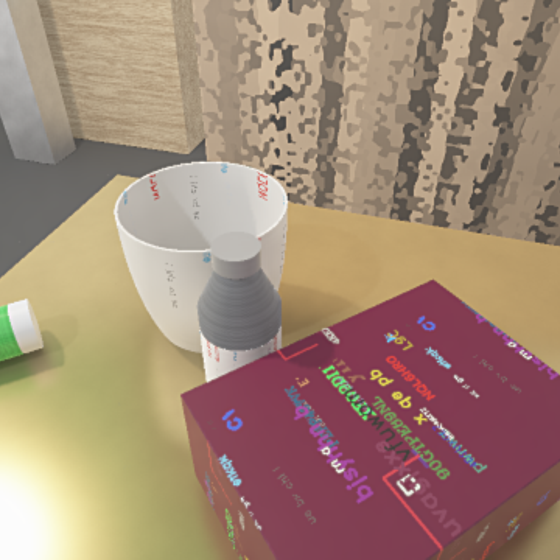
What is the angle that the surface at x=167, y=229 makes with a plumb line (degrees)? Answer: 6°.
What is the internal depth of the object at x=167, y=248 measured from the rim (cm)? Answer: 11.6 cm.
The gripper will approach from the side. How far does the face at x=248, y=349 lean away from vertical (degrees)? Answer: 0°.
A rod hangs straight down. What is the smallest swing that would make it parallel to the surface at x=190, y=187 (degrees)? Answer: 1°.
